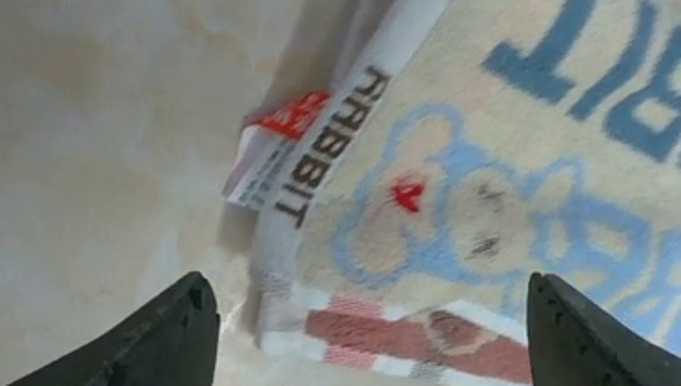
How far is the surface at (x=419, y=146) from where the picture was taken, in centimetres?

20.6 cm

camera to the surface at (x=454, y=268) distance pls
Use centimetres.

21.5 cm

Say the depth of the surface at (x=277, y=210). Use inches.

7.7 in

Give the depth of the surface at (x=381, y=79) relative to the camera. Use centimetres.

19.1 cm

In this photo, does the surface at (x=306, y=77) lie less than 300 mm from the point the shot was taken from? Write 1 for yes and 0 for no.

1

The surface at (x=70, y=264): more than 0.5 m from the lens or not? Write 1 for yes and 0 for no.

0

